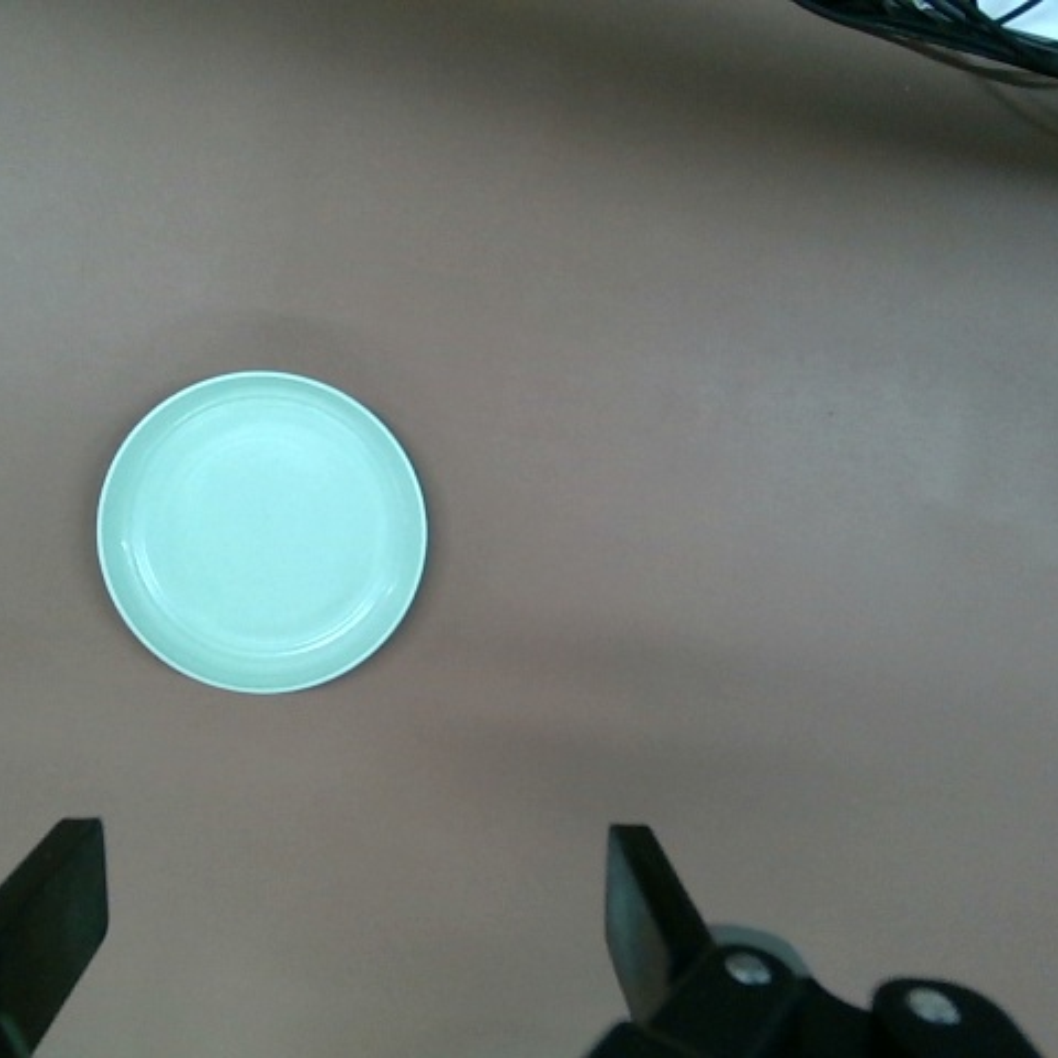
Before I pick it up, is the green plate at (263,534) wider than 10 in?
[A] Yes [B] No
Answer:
B
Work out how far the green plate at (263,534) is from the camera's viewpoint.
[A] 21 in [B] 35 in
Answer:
A
